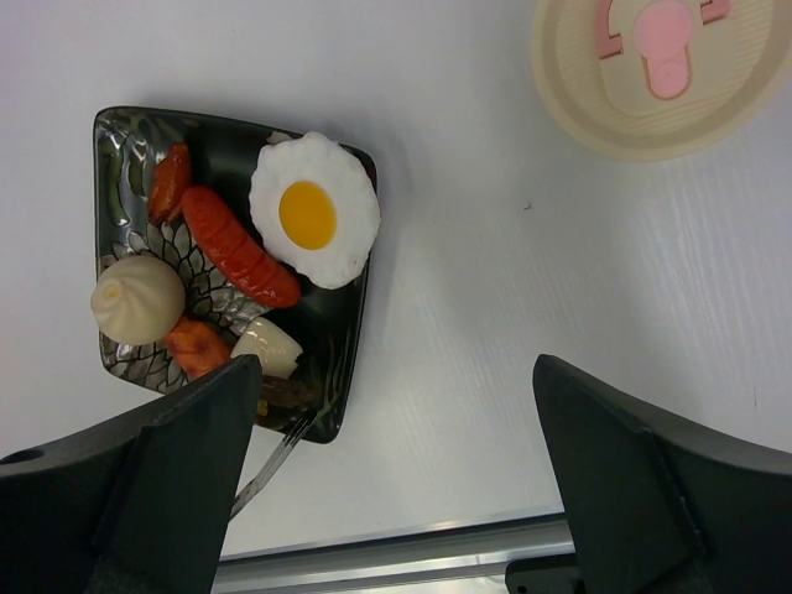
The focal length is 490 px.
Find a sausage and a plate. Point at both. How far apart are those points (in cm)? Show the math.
Sausage: pixel (224, 240), depth ≈ 28.9 cm
Plate: pixel (133, 136), depth ≈ 29.8 cm
Difference across the image ≈ 9.0 cm
Depth difference = 29.8 − 28.9 = 0.9 cm
Distance = √(difference across the image² + depth difference²) = √(9.0² + 0.9²) = 9.0 cm
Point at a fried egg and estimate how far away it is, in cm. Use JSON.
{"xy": [314, 209], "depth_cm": 27.3}
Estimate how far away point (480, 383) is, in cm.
30.3
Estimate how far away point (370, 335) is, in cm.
31.5
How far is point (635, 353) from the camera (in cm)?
27.3
